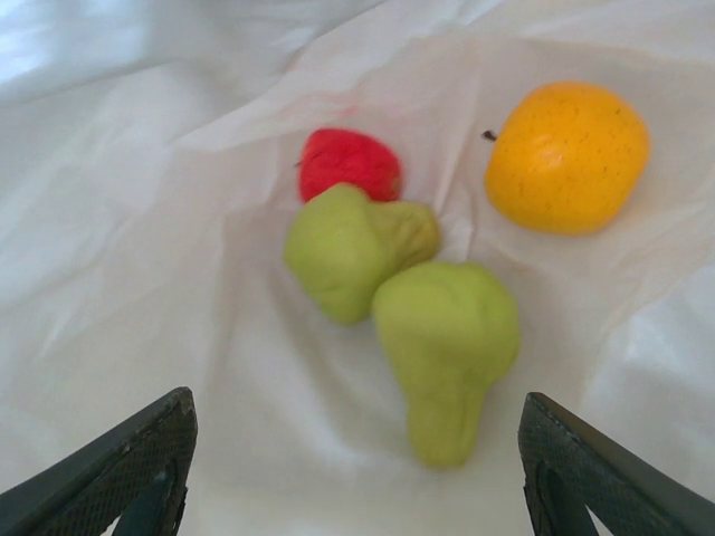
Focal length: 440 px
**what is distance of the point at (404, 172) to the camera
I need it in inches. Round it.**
It's about 12 in away.

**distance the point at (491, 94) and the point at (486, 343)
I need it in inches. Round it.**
It's about 9 in.

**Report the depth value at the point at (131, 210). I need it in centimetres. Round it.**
Maybe 36 cm.

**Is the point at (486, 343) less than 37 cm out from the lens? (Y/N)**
Y

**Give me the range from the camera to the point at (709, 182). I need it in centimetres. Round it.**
25 cm or so.

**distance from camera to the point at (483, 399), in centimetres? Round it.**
Roughly 20 cm from the viewpoint.

